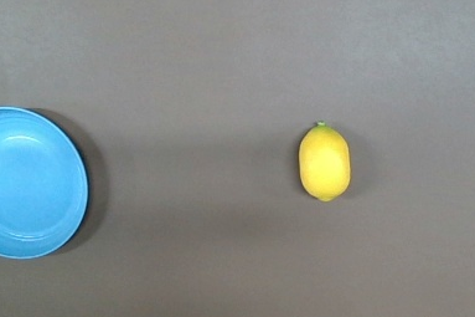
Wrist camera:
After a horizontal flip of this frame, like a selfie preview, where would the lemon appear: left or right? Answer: Left
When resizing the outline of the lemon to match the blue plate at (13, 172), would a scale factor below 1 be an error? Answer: Yes
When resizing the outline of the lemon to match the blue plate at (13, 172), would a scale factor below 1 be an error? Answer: Yes
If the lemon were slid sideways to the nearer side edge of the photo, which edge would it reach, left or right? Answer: Right
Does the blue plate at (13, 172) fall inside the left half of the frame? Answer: Yes
